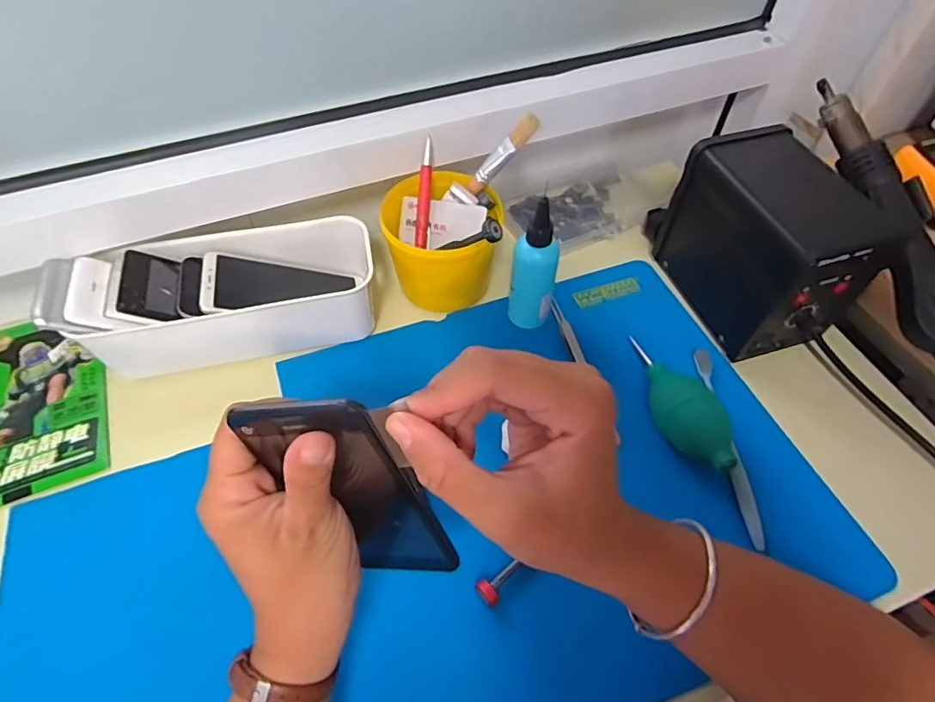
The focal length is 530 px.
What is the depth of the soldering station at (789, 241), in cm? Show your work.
Opposite edges: (691, 148), (846, 311)
True size ~ 20.5 cm
Apparent size = sqrt((846 - 691)**2 + (311 - 148)**2) = 225 px
Depth = focal length * true size / apparent size = 530 * 20.5 / 225 = 48.3 cm
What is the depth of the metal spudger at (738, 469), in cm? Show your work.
Opposite edges: (699, 349), (762, 552)
True size ~ 17.6 cm
Apparent size = sqrt((762 - 699)**2 + (552 - 349)**2) = 213 px
Depth = focal length * true size / apparent size = 530 * 17.6 / 213 = 43.8 cm
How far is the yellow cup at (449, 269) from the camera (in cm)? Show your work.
Opposite edges: (441, 170), (441, 313)
True size ~ 13.8 cm
Apparent size = 313 - 170 = 143 px
Depth = focal length * true size / apparent size = 530 * 13.8 / 143 = 51.1 cm
